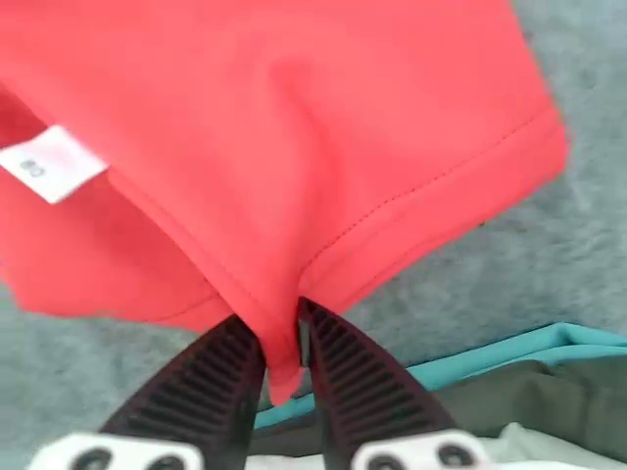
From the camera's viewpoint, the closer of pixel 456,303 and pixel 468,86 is pixel 468,86.
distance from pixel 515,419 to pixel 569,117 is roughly 0.107 metres
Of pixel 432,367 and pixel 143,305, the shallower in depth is pixel 143,305.
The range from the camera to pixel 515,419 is 0.158 metres.
